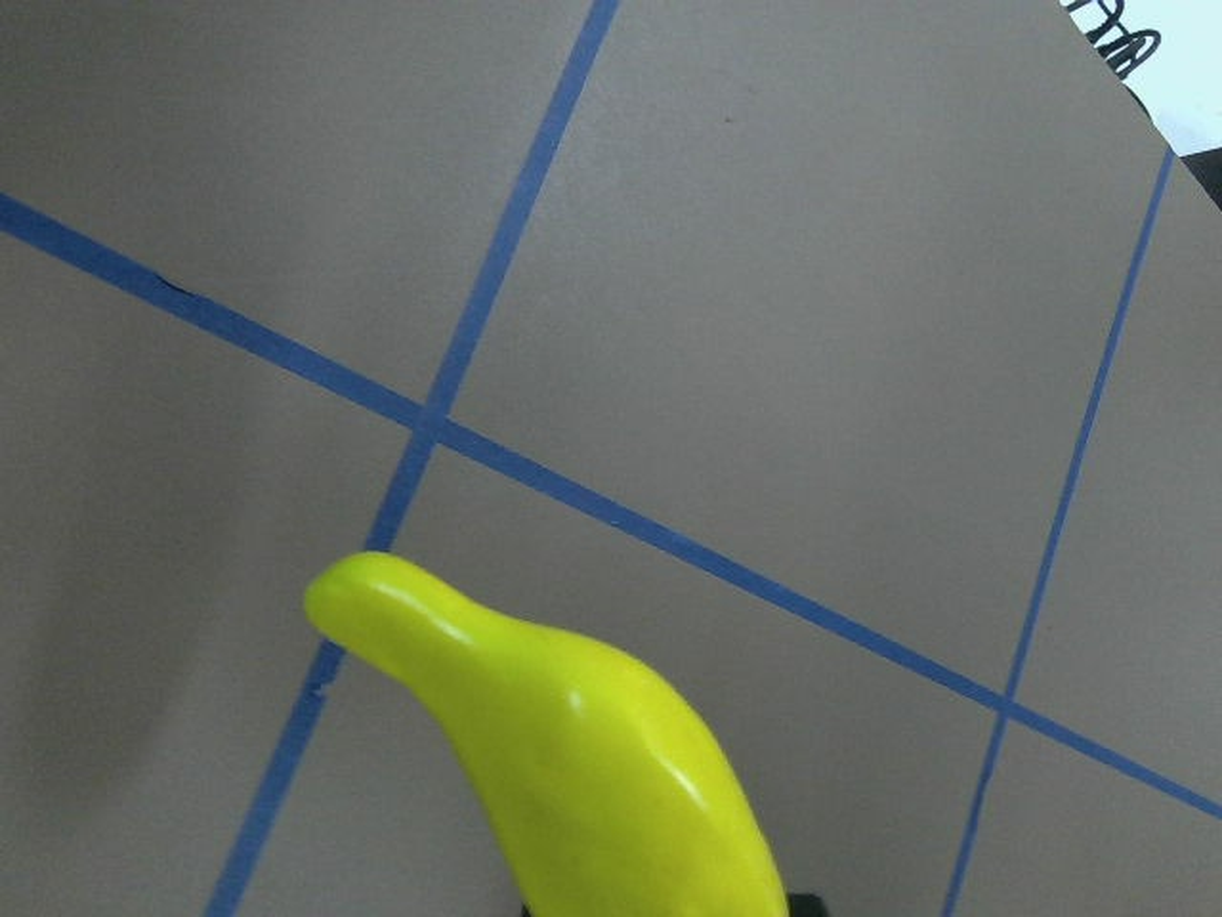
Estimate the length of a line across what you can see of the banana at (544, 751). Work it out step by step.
True span ~ 4.2 cm
Endpoints: (482, 799), (650, 671)
Span in pixels = sqrt((650 - 482)**2 + (799 - 671)**2) = 211 px
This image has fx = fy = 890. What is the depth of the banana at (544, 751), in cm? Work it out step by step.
Distance = focal length * true span / span in pixels = 890 * 4.2 / 211 = 17.7 cm
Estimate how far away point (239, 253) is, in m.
0.299
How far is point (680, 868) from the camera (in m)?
0.159
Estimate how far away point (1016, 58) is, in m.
0.509
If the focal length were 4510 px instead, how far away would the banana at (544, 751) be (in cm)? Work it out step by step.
Distance = focal length * true span / span in pixels = 4510 * 4.2 / 211 = 89.8 cm
